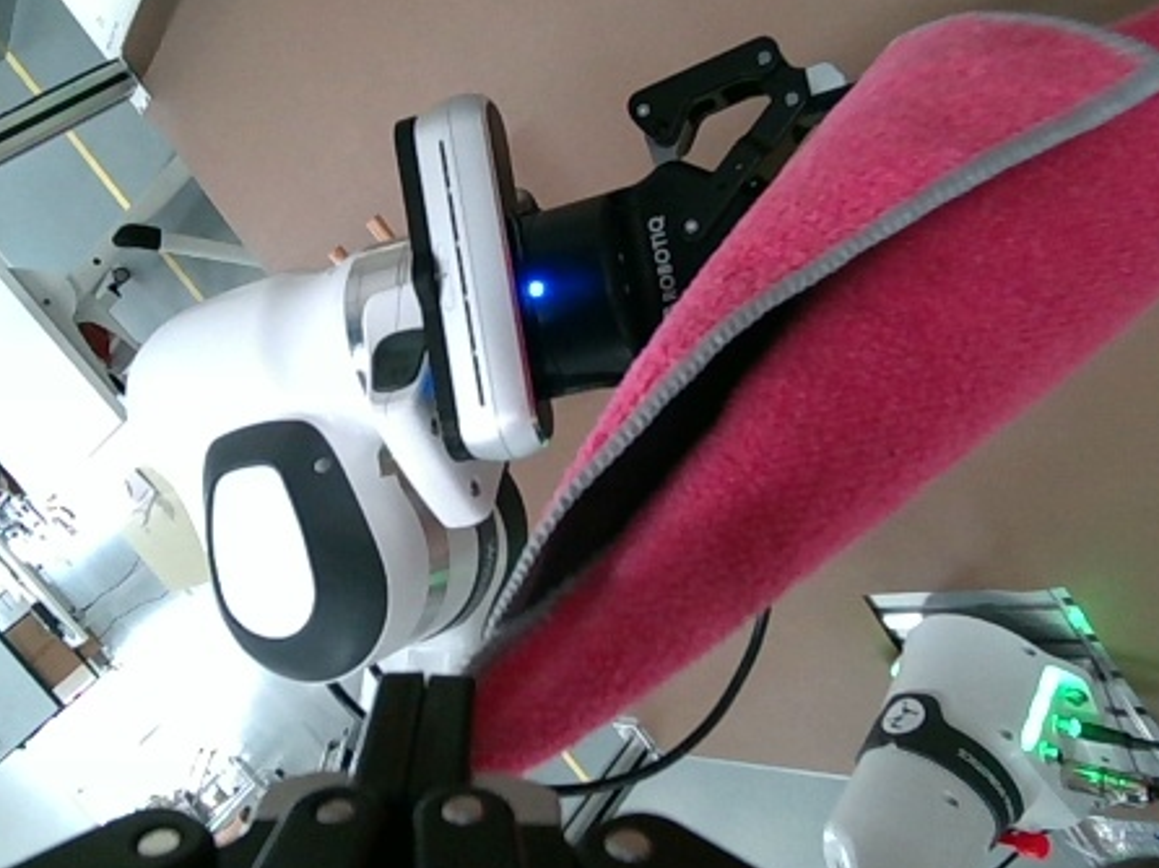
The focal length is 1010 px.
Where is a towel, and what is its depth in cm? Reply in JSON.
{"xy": [1019, 180], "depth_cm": 18.7}
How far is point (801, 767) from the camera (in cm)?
121.5
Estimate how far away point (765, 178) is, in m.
0.34
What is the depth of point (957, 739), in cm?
78.5
